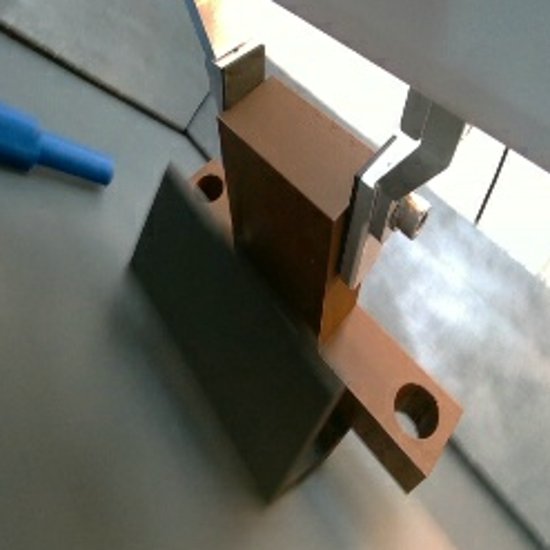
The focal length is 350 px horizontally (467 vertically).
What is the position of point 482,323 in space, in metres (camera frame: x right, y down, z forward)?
(0.211, 0.038, 0.355)

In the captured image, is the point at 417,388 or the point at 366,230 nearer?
the point at 366,230

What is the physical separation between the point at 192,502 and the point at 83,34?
41.1cm

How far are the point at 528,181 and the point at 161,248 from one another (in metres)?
0.745

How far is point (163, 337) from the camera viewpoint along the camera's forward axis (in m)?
0.164

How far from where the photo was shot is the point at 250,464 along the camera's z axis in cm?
13.9

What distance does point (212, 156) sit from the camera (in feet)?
1.595

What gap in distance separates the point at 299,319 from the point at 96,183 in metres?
0.151

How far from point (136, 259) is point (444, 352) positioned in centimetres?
29.3

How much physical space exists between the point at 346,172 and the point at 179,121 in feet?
1.407

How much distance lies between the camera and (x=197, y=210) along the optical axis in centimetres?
16.3

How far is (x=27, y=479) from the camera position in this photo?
0.293 feet

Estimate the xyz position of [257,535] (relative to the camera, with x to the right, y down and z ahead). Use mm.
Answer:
(-6, 68, 121)

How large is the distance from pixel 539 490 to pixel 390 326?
0.153 m

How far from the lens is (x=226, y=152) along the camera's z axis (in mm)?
141

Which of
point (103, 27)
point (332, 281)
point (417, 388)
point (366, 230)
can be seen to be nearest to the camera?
point (366, 230)

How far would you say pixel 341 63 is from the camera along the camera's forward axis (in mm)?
791

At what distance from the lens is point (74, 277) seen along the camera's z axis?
0.504 ft

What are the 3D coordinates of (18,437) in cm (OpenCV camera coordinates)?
(-7.1, 3.4, 9.5)

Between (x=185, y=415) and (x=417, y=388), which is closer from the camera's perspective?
(x=185, y=415)

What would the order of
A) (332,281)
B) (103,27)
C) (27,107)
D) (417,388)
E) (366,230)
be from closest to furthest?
(366,230)
(332,281)
(417,388)
(27,107)
(103,27)

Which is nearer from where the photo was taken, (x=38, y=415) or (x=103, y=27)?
(x=38, y=415)

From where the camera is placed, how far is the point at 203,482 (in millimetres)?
122
